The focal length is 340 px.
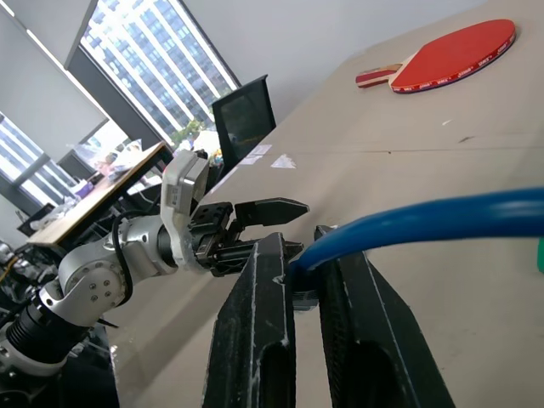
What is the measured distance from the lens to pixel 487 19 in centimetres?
49.1

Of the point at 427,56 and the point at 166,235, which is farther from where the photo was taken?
the point at 427,56

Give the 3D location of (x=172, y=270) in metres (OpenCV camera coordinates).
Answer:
(-0.092, 0.065, 0.323)

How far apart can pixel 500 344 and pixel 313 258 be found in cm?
15.5

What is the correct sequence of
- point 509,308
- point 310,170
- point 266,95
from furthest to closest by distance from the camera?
point 266,95, point 310,170, point 509,308

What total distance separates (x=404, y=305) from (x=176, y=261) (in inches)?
9.99

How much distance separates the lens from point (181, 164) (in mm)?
275

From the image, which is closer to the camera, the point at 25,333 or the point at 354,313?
the point at 354,313

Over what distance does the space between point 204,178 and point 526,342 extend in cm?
23.7

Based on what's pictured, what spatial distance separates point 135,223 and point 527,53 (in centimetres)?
44.4

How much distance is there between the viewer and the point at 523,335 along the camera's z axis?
16.4 cm

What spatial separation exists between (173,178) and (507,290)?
23.2 centimetres

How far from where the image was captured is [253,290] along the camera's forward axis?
6.7 centimetres

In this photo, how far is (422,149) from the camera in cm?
33.5

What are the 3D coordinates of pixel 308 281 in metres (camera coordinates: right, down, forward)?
(0.010, 0.018, 0.079)

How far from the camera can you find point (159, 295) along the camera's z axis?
1.422 feet

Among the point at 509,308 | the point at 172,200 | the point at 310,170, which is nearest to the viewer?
the point at 509,308

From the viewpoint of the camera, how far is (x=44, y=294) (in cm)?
29.3

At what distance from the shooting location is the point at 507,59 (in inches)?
14.46

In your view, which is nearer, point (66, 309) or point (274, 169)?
point (66, 309)

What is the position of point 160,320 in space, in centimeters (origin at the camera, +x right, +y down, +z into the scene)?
(-12.5, 13.6, 38.8)

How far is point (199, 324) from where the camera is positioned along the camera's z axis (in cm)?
33.9

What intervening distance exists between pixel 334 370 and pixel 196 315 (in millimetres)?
313
